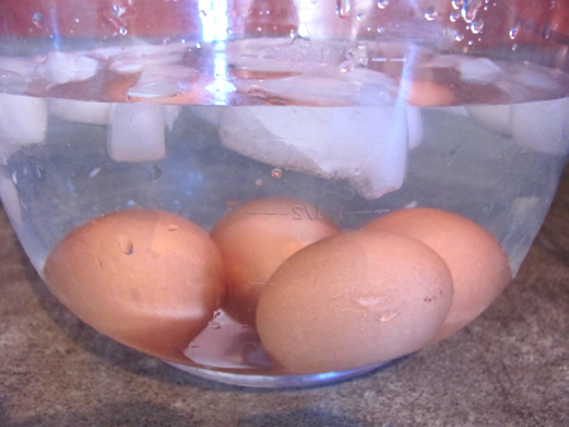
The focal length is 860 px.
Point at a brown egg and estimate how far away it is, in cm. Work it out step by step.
Location: (353, 303)
Opposite edges: (259, 329), (449, 276)
Span in the image = √((449 - 259)² + (329 - 276)²) = 197 px
Physical span ≈ 5.7 cm
Distance = focal length · physical span / span in the image = 860 · 5.7 / 197 = 24.9 cm
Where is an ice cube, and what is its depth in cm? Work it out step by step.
Location: (325, 142)
Opposite edges: (220, 126), (406, 154)
Span in the image = √((406 - 220)² + (154 - 126)²) = 188 px
Physical span ≈ 5.3 cm
Distance = focal length · physical span / span in the image = 860 · 5.3 / 188 = 24.2 cm
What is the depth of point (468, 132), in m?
0.257
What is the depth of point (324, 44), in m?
0.341
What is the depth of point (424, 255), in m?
0.253
